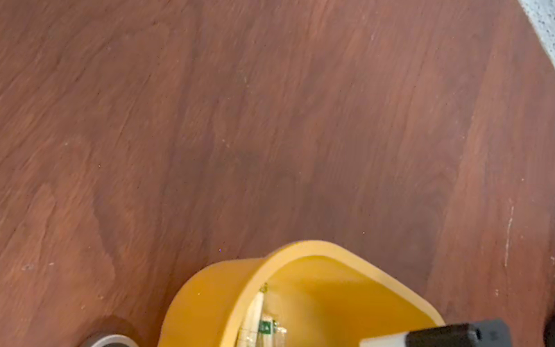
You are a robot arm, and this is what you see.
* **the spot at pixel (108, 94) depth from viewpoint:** 20.3cm
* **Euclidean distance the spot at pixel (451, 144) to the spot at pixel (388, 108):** 8.2cm
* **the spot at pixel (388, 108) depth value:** 34.8cm
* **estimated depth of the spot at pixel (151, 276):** 20.9cm
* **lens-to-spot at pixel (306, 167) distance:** 28.8cm
